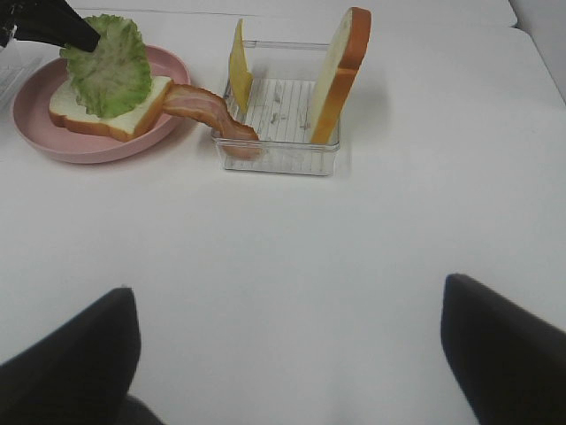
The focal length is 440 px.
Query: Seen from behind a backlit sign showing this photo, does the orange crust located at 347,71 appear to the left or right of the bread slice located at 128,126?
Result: left
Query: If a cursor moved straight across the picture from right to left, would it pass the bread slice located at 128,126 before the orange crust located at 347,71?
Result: no
